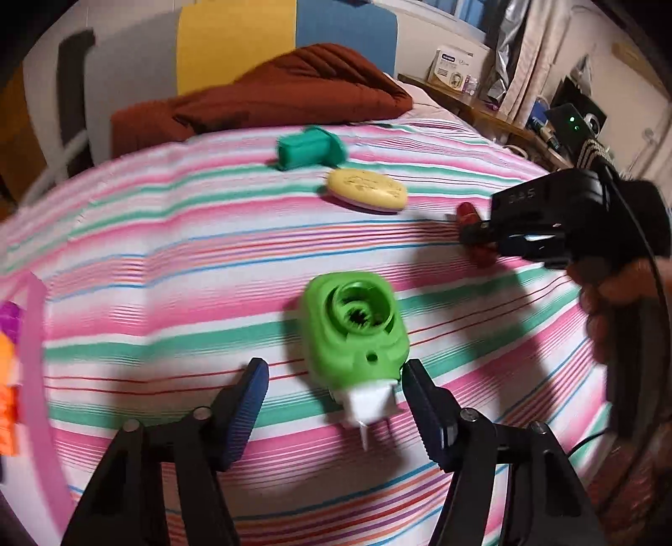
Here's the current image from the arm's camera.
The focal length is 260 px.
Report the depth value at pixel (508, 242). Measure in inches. About 7.4in.
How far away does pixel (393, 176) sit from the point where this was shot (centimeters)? About 26.9cm.
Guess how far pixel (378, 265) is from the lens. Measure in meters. About 0.186m.
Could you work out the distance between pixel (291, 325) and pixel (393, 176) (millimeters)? About 216mm.
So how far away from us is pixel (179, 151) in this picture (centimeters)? About 25.7cm.
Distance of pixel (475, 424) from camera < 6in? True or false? True.
